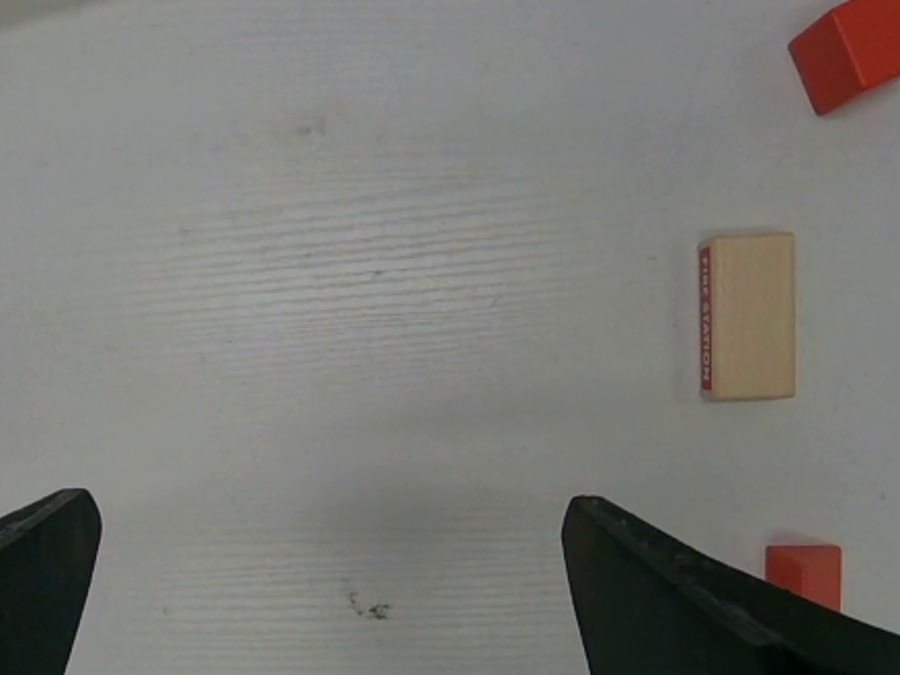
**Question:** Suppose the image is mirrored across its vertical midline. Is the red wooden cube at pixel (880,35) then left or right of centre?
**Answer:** Left

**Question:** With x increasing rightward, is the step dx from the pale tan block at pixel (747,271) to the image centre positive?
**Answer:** No

